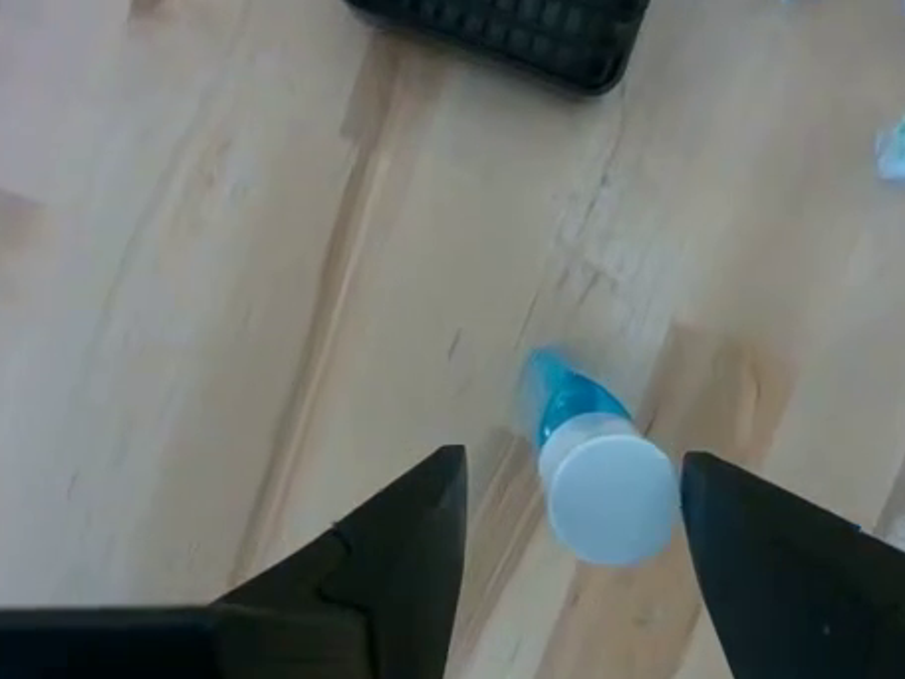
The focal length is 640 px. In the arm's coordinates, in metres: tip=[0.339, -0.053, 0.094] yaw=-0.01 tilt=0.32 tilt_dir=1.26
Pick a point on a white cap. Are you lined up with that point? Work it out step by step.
White cap: at (628, 517)
Going straight down, the gripper lands at: (527, 418)
Gap right in the picture ≈ 0.007 m
Gap up in the picture ≈ -0.006 m
Picture right, in the arm's axes = (cos(yaw), sin(yaw)) = (cos(-0.01), sin(-0.01)) = (1.000, -0.010)
Picture up, in the arm's axes = (-sin(yaw), cos(yaw)) = (0.010, 1.000)
Move = gap right × picture right + gap up × picture up = 0.007 × (1.000, -0.010) + (-0.006) × (0.010, 1.000) = (0.007, -0.006) m
Goal = tip + move = (0.339, -0.053) + (0.007, -0.006) = (0.346, -0.059) m
Distance to move = √(0.007² + (-0.006)²) = 0.009 m
Lined up (within 0.02 m)? 0.009 < 0.02, so yes
